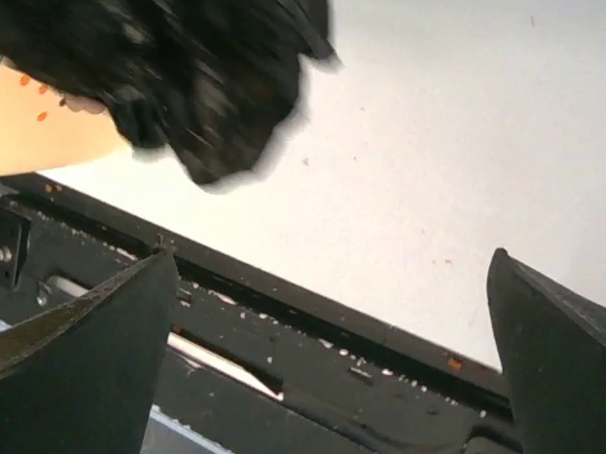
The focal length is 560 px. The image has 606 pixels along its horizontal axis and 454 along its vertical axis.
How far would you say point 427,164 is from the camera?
35.3 centimetres

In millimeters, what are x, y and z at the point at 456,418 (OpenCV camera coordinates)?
(102, 126, 367)

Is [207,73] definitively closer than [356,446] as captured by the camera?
Yes

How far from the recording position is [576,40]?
0.305 meters

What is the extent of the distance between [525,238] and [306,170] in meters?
0.152

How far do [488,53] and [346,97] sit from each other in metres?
0.095

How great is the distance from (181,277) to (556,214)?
283 mm

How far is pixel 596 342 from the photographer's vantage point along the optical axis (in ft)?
0.290

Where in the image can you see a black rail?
(301, 321)

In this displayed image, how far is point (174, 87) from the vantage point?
0.476ft

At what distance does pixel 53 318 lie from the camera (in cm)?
10.4

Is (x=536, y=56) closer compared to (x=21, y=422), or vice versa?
(x=21, y=422)

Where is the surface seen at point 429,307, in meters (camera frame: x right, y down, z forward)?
(0.084, 0.053, 0.366)

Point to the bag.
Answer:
(158, 23)

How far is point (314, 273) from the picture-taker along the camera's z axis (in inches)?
15.77

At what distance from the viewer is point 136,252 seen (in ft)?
1.547

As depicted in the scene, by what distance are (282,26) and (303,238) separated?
0.896 ft

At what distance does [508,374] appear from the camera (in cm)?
13.4

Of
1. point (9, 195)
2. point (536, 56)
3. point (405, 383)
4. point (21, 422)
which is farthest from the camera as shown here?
point (9, 195)
